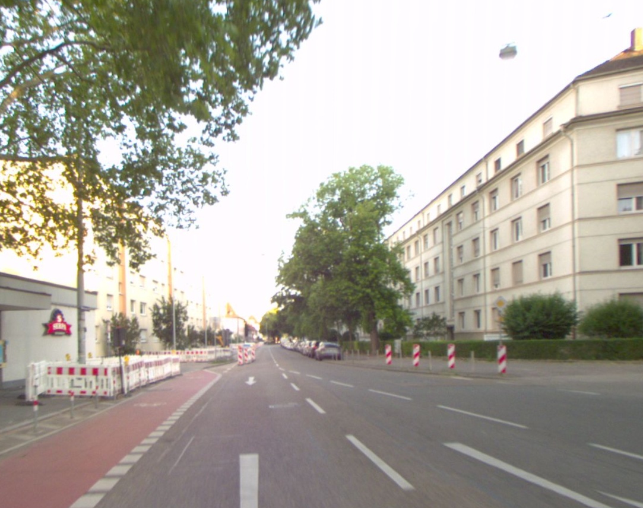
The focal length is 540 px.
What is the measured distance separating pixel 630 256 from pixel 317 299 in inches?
1218

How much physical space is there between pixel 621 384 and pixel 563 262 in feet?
61.6

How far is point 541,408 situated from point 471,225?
39.0 meters

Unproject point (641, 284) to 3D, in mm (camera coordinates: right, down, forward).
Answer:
(16826, 1987, 32532)

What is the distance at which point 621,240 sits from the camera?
33.2 m

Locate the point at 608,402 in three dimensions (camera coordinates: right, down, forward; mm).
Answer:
(6370, 3466, 13107)

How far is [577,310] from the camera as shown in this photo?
31.1 m

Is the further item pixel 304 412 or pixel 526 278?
pixel 526 278

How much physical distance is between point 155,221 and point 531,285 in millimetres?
27639

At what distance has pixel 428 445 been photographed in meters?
8.18

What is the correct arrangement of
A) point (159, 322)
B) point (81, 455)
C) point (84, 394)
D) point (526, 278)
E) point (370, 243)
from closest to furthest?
point (81, 455)
point (84, 394)
point (526, 278)
point (370, 243)
point (159, 322)

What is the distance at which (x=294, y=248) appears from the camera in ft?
154

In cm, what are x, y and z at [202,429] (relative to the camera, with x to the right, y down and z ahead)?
(-240, 346, 1012)

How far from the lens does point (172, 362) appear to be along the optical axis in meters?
26.8

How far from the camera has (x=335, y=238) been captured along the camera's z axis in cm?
4696

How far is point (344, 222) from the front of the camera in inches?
1976

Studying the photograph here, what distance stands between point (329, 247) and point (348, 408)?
34.9 metres

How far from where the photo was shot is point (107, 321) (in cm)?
4080

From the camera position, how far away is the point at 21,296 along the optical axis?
54.1 feet

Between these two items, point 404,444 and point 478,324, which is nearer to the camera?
point 404,444

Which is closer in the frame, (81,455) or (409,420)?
(81,455)

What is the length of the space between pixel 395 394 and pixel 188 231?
10.5 m

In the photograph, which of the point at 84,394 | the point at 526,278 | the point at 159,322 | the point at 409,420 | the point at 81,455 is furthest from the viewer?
the point at 159,322
